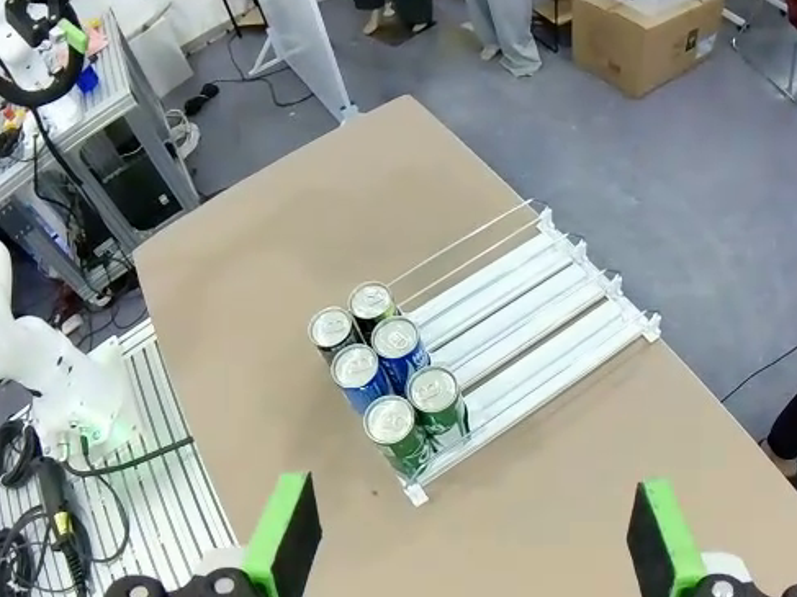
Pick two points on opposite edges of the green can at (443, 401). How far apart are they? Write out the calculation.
Physical span ~ 4.9 cm
Edges: (417, 414), (460, 394)
Apparent span = sqrt((460 - 417)**2 + (414 - 394)**2) = 47 px
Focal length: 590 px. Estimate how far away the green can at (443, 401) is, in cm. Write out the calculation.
Depth = focal length * physical span / apparent span = 590 * 4.9 / 47 = 61.5 cm
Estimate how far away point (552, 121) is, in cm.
223.7
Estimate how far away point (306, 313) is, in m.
0.83
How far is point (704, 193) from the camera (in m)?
1.99
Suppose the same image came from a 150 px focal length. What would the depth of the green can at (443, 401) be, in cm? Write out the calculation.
Depth = focal length * physical span / apparent span = 150 * 4.9 / 47 = 15.6 cm
